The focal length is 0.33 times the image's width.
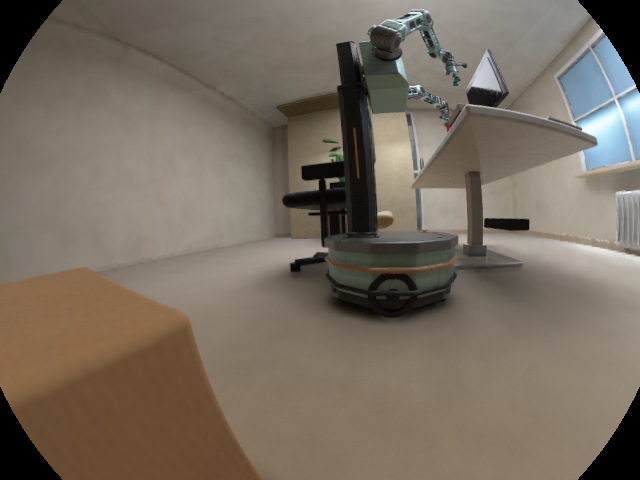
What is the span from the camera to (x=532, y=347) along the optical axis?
293mm

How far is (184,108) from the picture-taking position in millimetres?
2182

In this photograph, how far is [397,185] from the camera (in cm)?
346.6

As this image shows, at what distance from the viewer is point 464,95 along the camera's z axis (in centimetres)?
271.2

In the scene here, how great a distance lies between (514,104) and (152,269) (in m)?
6.176

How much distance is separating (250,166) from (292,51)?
2.358 m

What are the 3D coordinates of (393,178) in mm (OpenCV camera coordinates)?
(1293, -1082, 3474)

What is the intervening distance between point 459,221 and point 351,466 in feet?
14.657

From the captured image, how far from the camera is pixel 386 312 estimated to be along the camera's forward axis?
0.637m

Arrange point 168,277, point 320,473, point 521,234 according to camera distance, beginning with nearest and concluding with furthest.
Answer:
point 320,473 < point 168,277 < point 521,234

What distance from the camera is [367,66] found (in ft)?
2.138

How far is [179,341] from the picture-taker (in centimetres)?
8.8

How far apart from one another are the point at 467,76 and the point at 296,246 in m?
3.964

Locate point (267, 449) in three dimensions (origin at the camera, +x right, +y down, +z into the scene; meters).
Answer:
(-0.078, 0.312, 0.198)

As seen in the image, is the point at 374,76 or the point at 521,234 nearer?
the point at 374,76

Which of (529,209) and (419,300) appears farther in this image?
(529,209)

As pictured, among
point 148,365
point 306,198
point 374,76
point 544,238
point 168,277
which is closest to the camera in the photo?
point 148,365

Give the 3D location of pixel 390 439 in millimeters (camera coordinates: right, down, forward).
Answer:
(107, 302, 207)

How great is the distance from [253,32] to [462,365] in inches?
127.47

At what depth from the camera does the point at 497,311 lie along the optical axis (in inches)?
20.81

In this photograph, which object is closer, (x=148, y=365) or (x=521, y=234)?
(x=148, y=365)

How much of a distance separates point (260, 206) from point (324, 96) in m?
2.540

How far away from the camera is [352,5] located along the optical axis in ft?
4.074
